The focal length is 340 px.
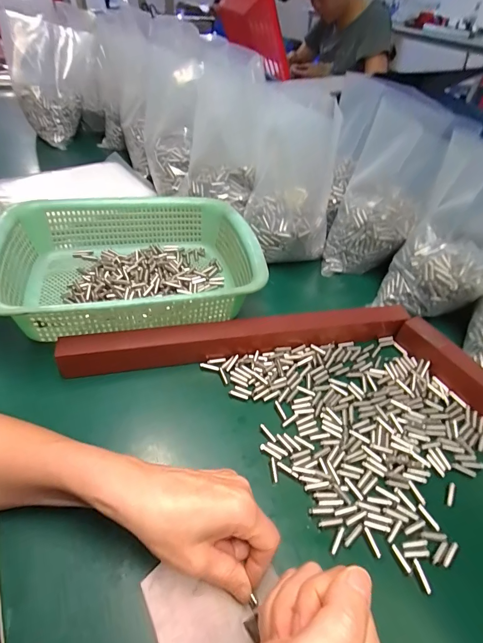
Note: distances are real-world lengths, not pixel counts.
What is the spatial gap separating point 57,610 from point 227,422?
18.1 cm

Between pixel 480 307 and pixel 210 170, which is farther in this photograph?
pixel 210 170

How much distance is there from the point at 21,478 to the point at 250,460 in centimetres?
17.9

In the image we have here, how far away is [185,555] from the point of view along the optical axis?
21.1 centimetres

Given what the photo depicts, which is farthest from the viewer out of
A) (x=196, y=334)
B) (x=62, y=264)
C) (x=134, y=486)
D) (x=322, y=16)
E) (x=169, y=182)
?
(x=322, y=16)

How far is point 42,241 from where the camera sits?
452 mm

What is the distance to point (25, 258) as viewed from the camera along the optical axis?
0.430 meters

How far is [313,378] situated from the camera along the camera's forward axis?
0.378 m

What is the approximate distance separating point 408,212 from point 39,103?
76.7 cm

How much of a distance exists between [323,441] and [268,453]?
0.184 ft

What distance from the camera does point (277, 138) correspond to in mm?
449

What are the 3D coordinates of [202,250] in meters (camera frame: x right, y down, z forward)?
(-0.059, -0.108, 0.513)

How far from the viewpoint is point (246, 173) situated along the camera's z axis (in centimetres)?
51.2

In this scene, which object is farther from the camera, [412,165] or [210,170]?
[210,170]

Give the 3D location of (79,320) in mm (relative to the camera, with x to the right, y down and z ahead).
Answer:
(-162, -1, 339)

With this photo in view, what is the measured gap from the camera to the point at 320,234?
0.502 metres

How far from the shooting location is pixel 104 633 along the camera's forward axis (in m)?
0.221

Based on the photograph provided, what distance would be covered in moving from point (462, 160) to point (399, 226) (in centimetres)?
10.8

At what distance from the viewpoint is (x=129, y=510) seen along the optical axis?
211mm

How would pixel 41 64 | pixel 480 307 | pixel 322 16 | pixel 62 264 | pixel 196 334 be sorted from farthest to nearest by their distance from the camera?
pixel 322 16, pixel 41 64, pixel 62 264, pixel 480 307, pixel 196 334

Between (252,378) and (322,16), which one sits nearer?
(252,378)

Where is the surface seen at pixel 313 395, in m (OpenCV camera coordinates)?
(0.077, 0.079, 0.362)

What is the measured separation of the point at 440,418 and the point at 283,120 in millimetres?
398
